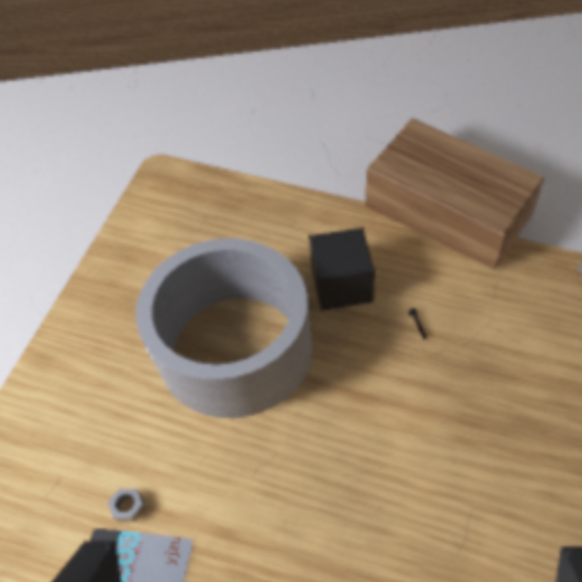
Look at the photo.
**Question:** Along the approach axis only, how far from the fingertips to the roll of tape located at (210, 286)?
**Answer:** 11.5 inches

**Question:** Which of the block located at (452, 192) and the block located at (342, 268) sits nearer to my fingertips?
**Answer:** The block located at (342, 268)

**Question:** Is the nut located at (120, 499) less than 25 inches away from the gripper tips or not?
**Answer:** Yes

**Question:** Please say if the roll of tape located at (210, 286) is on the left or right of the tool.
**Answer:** Left

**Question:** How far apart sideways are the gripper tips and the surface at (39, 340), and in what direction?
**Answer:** 7.6 inches to the left

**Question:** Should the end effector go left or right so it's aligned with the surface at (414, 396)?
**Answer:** Right

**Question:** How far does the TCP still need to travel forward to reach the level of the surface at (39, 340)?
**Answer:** 11.1 inches

